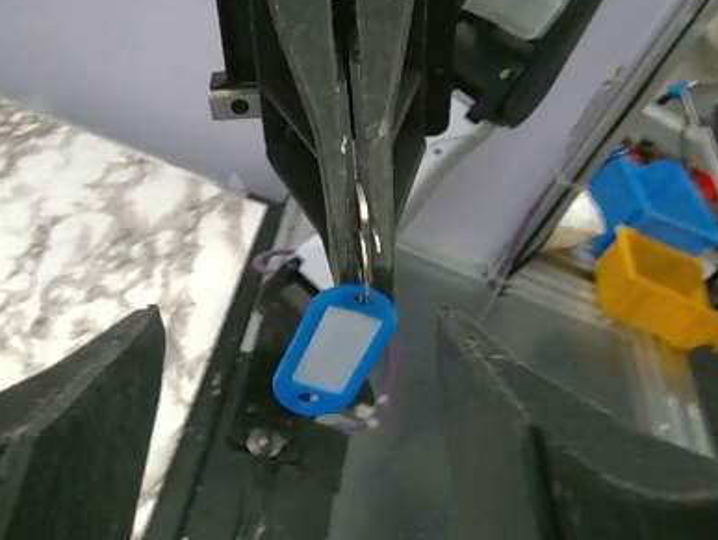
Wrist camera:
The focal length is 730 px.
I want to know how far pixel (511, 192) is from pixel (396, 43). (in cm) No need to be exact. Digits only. 76
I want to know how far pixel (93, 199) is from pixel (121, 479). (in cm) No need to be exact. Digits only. 74
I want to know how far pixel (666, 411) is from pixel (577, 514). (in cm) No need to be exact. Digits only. 97
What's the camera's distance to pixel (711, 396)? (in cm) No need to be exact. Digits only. 241
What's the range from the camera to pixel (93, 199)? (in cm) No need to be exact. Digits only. 80
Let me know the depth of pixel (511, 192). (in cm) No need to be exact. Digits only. 91
